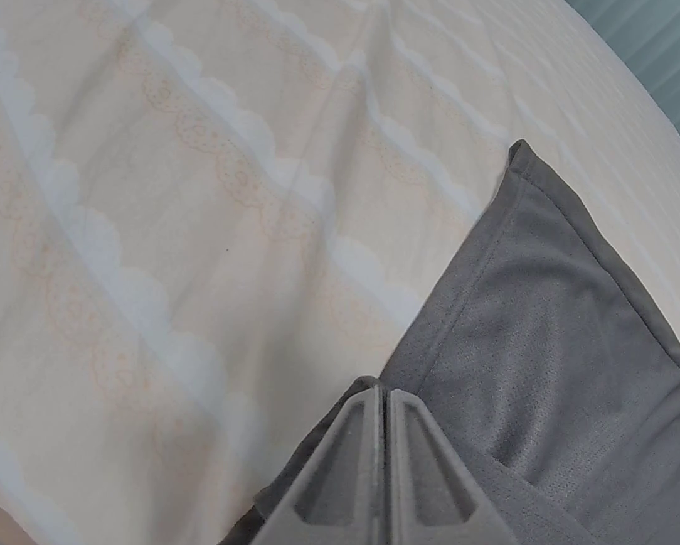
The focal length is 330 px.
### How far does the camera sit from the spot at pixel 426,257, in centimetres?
15.0 cm from the camera.

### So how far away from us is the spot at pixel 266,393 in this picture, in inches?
It's about 4.2 in away.

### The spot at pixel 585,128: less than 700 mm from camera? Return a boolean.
true

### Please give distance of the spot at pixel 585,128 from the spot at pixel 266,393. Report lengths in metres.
It comes to 0.402 m.

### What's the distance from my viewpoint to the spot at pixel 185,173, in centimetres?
It's roughly 12.0 cm from the lens.

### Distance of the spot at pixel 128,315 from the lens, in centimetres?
10.0 cm or so.

